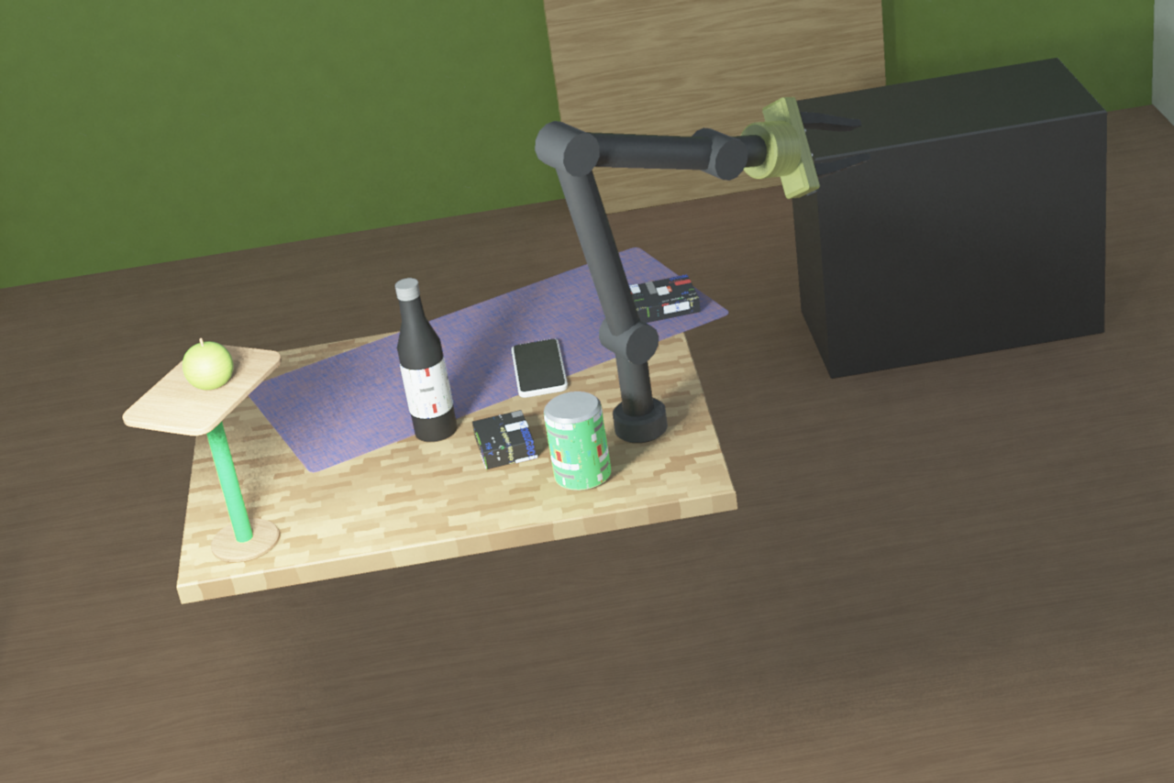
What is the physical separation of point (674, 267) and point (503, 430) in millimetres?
2451

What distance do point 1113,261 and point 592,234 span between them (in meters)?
2.649

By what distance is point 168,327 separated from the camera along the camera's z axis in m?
5.037

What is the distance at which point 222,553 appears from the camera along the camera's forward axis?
7.980ft

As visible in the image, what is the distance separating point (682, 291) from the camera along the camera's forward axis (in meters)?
2.834

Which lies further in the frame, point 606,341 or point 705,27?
point 705,27

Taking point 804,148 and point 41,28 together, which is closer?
point 804,148

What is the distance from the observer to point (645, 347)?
8.123 feet

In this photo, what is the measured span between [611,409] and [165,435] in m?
2.202

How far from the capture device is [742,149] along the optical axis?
243.7 cm

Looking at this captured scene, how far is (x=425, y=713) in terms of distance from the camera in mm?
3561

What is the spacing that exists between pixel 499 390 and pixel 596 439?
31.5 centimetres

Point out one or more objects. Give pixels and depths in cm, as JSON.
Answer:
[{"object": "box", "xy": [503, 439], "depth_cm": 254.0}]

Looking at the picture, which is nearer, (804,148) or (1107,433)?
(804,148)

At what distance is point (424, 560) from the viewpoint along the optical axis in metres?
2.419

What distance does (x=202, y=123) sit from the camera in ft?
17.014

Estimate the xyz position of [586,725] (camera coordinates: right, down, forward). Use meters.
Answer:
(-0.001, 0.609, 3.474)

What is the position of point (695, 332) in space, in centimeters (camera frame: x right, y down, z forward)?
(26.5, -14.4, 465.3)
